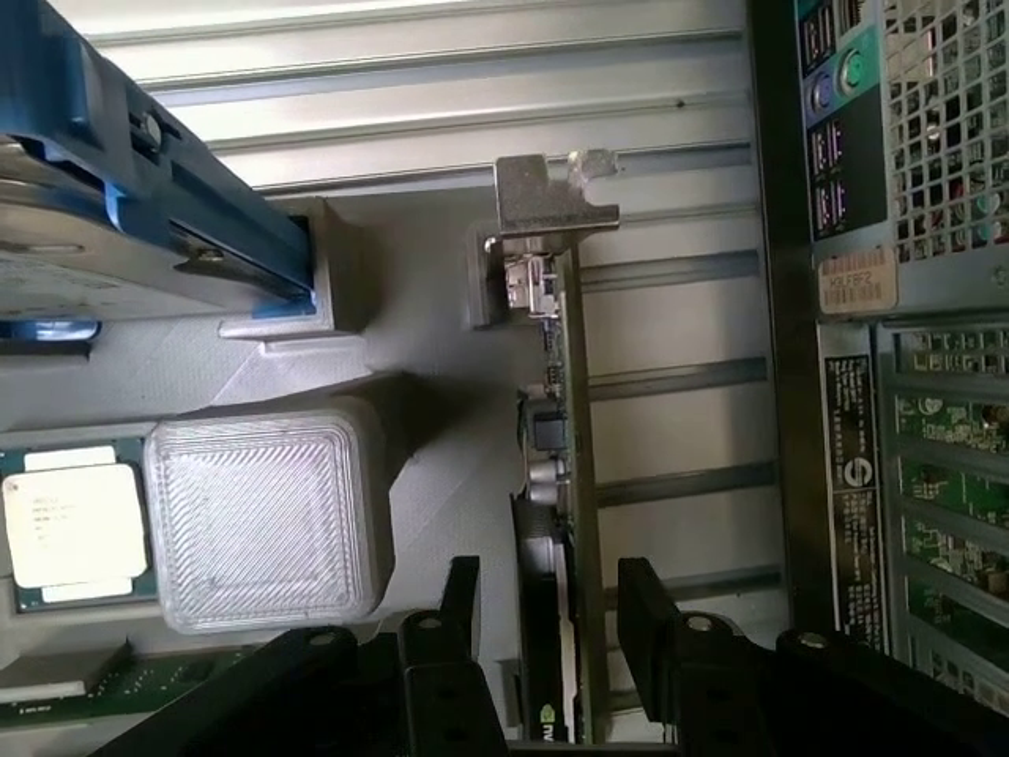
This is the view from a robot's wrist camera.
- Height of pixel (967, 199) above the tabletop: 0.084 m.
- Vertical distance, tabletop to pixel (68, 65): 0.148 m.
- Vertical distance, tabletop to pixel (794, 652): 0.130 m.
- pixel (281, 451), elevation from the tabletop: 0.142 m.
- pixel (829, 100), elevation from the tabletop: 0.035 m.
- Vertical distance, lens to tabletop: 0.220 m.
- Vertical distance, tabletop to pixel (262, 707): 0.138 m.
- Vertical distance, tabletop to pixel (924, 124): 0.073 m.
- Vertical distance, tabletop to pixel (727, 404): 0.000 m.
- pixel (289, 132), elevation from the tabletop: 0.000 m.
